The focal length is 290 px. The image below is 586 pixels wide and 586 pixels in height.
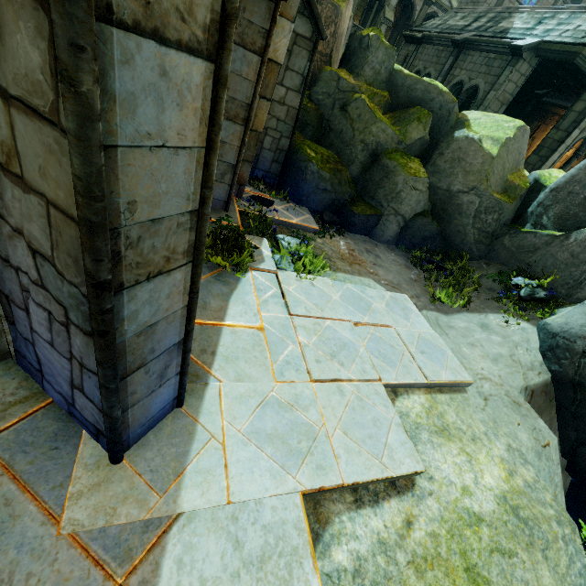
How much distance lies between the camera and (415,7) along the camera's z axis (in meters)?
24.6

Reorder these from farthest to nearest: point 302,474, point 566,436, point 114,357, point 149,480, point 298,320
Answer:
point 566,436, point 298,320, point 302,474, point 149,480, point 114,357

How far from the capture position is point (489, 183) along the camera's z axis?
8.02 metres

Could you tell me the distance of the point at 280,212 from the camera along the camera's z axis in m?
7.45

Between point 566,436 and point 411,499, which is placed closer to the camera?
point 411,499

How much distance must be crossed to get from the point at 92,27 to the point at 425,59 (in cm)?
2159

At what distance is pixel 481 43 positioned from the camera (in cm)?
1338

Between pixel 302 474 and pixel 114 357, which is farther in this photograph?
pixel 302 474

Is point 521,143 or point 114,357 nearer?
point 114,357

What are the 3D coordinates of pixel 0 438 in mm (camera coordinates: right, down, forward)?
(-2178, 1081, 2182)

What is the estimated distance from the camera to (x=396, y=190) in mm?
8094

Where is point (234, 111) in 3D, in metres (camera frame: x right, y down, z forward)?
(-1.04, -3.26, 5.25)

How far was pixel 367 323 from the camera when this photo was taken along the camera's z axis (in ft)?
17.2

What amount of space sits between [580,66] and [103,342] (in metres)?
17.0

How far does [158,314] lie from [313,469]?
217 cm

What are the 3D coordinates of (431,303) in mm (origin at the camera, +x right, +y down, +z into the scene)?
(3360, 255, 7098)

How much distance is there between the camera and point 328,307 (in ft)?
16.6

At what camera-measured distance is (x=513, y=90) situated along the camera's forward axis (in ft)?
40.8

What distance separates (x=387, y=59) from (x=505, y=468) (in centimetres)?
1035

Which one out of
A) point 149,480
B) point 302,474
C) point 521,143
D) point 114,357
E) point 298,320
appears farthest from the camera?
point 521,143

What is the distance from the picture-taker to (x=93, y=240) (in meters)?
1.22

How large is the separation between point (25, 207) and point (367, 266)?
681 cm

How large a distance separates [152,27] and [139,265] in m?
0.99
